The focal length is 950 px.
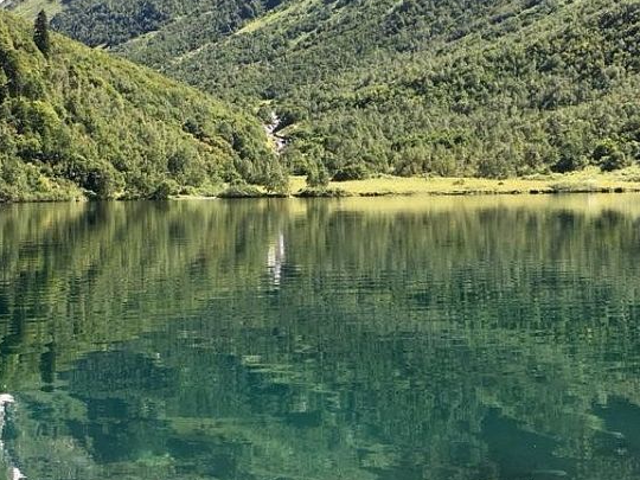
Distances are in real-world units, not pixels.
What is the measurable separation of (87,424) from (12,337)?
14471 mm

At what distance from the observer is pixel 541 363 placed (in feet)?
111

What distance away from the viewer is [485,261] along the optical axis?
66934 millimetres

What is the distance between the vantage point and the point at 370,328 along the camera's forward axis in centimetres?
4168

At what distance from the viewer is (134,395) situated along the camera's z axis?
30061 millimetres

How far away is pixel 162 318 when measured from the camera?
1761 inches

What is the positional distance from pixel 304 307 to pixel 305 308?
1.34 feet

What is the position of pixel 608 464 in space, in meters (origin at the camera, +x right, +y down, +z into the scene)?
(6.55, 5.11, 22.50)

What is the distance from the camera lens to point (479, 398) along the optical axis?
95.1 ft

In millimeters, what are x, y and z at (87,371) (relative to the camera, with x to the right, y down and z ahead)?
(-8278, 4671, 33420)

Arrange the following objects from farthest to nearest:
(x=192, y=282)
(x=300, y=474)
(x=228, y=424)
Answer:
(x=192, y=282) → (x=228, y=424) → (x=300, y=474)

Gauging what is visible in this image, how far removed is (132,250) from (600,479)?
59.8m

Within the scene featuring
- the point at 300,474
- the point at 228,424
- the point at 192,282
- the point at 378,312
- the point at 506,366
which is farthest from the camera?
the point at 192,282

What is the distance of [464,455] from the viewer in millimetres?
23513

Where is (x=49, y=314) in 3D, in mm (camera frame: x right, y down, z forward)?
(-13129, 3626, 45378)

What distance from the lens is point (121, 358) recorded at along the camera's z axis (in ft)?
117

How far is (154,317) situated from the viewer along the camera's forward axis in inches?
1775

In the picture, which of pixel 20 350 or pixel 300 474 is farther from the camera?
pixel 20 350

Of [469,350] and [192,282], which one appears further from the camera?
[192,282]

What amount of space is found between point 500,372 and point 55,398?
14572 millimetres

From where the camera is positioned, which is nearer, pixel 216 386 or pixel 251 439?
pixel 251 439

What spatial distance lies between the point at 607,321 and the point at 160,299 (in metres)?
22.8

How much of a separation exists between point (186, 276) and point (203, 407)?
3275 centimetres
